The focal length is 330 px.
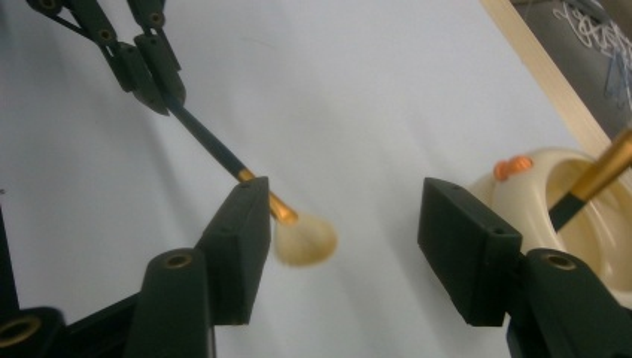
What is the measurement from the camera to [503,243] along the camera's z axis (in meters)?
0.069

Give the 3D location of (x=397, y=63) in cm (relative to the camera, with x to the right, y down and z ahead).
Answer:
(8.1, -11.5, 32.2)

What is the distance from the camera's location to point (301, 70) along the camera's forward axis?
0.284 metres

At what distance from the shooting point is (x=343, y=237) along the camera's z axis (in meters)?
0.239

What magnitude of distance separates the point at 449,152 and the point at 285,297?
7.73 inches

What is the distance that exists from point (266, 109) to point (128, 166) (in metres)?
0.107

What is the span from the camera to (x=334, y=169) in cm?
25.8

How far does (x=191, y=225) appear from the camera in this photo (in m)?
0.213

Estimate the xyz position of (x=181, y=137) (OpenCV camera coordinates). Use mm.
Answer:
(-96, -29, 232)

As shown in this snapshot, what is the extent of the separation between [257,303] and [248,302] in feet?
0.474

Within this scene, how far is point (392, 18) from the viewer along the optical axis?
343mm

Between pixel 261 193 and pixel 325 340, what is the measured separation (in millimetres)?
158

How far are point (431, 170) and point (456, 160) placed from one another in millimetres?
33

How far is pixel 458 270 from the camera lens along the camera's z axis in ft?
0.262

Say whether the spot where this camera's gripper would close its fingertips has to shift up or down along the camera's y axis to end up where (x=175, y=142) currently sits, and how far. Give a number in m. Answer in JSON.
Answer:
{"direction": "up", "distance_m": 0.032}

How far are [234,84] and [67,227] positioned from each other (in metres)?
0.150

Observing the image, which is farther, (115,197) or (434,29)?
(434,29)

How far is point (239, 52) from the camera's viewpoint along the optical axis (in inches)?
10.70

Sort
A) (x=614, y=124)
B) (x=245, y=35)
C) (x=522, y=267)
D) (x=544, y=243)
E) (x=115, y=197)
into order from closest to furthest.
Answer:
(x=522, y=267)
(x=544, y=243)
(x=115, y=197)
(x=245, y=35)
(x=614, y=124)

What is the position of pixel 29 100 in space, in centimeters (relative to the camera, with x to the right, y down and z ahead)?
(-18.8, -5.1, 21.1)

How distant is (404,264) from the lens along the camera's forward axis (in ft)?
0.805

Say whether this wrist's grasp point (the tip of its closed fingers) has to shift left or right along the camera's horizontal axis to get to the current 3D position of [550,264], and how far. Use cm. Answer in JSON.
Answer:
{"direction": "right", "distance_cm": 3.8}

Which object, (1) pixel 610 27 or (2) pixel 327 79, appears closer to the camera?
(2) pixel 327 79

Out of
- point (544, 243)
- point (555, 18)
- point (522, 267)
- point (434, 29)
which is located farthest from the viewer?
point (555, 18)

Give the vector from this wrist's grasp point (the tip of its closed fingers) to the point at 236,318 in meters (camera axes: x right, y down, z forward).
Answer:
(-0.026, 0.025, -0.040)

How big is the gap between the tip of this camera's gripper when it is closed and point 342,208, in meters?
0.137

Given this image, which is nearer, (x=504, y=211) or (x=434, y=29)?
(x=504, y=211)
